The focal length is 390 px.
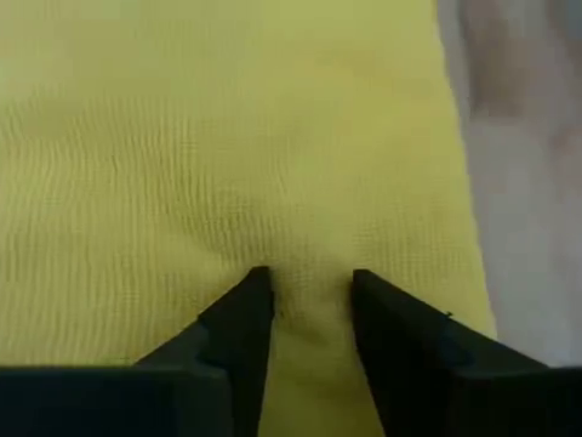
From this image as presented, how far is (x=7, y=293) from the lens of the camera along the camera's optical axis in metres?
0.103

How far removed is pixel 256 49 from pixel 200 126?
0.119 ft

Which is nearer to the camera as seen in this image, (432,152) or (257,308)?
(257,308)

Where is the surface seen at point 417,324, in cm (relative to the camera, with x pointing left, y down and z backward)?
(-2.3, 1.9, -7.2)

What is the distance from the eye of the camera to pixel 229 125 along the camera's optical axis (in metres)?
0.124

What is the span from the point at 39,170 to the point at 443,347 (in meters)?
0.117

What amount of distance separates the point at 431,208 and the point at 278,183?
1.95 inches

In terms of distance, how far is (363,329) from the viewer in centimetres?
9.4

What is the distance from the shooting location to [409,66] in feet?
0.479

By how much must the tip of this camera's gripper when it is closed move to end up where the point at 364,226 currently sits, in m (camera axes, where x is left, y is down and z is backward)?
(-0.016, -0.018, -0.011)

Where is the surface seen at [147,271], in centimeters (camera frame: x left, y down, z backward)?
(4.1, 1.5, -10.9)

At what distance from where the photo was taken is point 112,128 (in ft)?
0.397

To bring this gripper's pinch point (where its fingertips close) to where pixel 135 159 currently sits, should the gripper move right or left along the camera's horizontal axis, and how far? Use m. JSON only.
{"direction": "left", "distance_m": 0.054}

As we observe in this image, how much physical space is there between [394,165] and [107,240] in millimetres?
92

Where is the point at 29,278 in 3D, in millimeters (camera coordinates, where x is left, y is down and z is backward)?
(72, 16, -105)

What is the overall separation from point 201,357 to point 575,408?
4.6 centimetres

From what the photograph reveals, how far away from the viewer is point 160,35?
0.132m

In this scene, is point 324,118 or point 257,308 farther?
point 324,118

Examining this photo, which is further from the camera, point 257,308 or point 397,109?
point 397,109

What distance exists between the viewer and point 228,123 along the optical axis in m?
0.124

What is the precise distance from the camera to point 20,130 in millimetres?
118

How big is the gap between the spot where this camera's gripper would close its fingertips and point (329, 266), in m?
0.008

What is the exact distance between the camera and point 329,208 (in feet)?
0.391

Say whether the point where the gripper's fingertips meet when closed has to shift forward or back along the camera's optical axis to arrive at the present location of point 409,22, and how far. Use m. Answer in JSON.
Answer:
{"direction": "forward", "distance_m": 0.042}

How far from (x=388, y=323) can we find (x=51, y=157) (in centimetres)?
10.7
